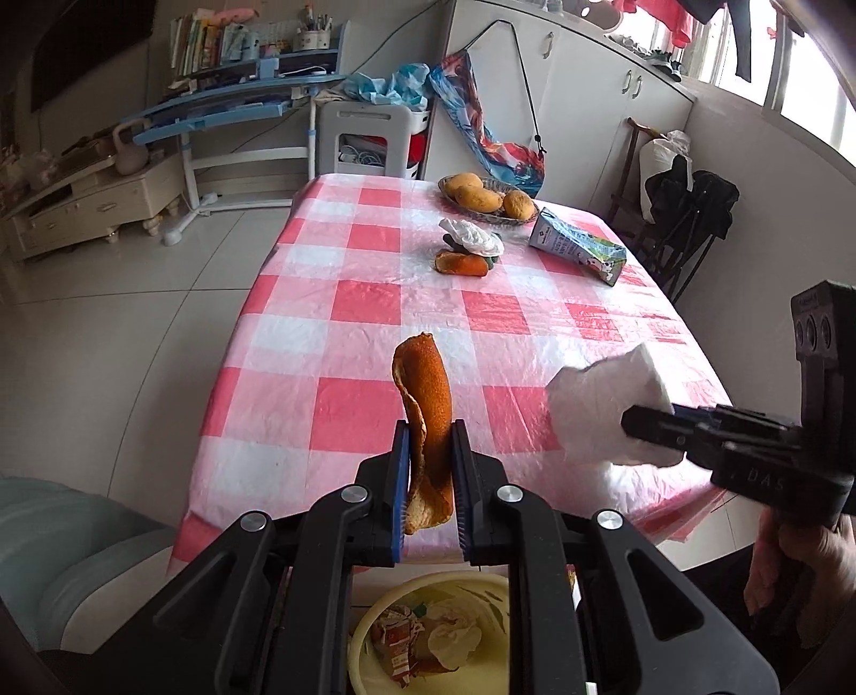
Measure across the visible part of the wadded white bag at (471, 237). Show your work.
Actual size ≈ 7.0 cm
Endpoints: (439, 223), (503, 252)
Size in the image = sqrt((503 - 439)^2 + (252 - 223)^2) = 70 px
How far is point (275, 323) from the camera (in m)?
0.235
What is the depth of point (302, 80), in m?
0.649
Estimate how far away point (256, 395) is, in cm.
19.1
